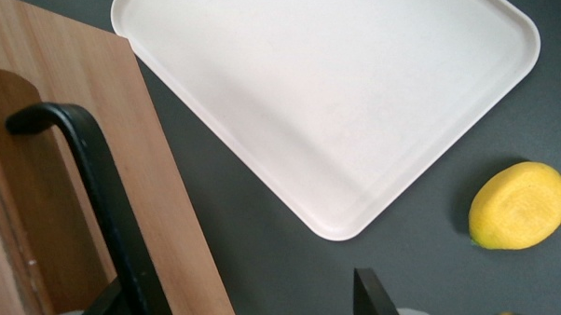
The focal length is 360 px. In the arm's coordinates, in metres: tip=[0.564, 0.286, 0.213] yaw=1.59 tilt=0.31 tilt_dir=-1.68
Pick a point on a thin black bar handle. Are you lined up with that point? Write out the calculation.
Thin black bar handle: at (142, 286)
Where the gripper would land: (326, 182)
Error right in the image ≈ -0.017 m
Error up in the image ≈ 0.013 m, ignoring height (the point only appears below the landing spot because of the viewpoint)
Image right, in the arm's axes = (cos(yaw), sin(yaw)) = (cos(1.59), sin(1.59)) = (-0.019, 1.000)
Image up, in the arm's axes = (-sin(yaw), cos(yaw)) = (-1.000, -0.019)
Move = error right × image right + error up × image up = -0.017 × (-0.019, 1.000) + 0.013 × (-1.000, -0.019) = (-0.013, -0.017) m
Target = tip + move = (0.564, 0.286) + (-0.013, -0.017) = (0.551, 0.269) m
Distance to move = √((-0.013)² + (-0.017)²) = 0.021 m
Lined up (within 0.02 m)? 0.021 ≥ 0.02, so no
